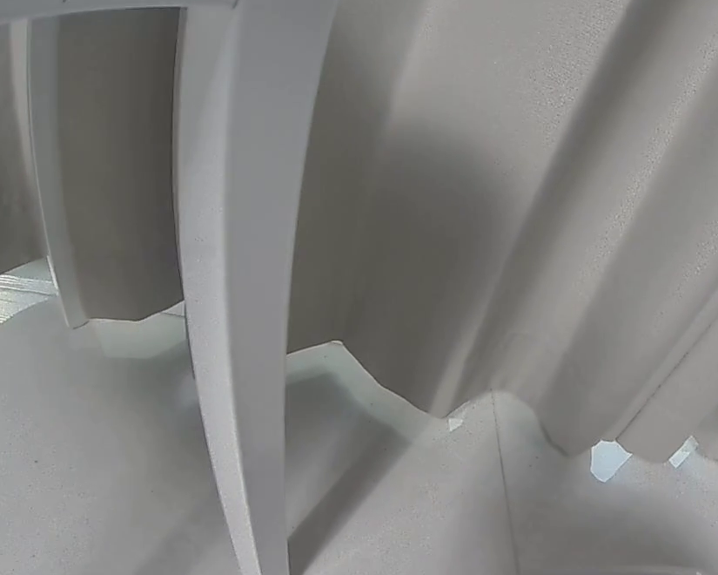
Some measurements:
measured depth of the spot at pixel (591, 131) (inches) = 11.4
the spot at pixel (282, 217) camera range (inches) = 5.3
camera proximity the spot at pixel (195, 531) vs the spot at pixel (367, 470) = spot at pixel (195, 531)
distance from camera to the spot at pixel (109, 458) (inches) = 15.3
